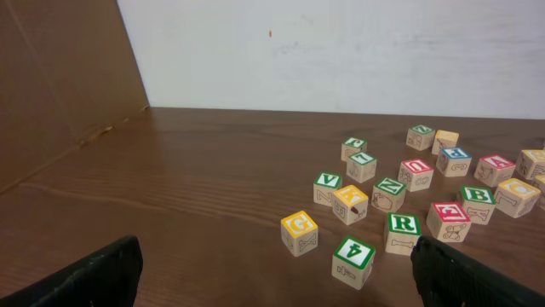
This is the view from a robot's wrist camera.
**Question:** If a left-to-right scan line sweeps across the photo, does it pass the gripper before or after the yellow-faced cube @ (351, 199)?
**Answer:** Before

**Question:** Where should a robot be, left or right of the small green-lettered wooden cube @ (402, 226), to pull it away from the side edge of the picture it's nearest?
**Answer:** Left

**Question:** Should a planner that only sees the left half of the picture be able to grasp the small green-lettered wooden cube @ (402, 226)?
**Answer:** No

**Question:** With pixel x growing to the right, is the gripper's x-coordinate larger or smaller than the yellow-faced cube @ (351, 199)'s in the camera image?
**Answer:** Smaller

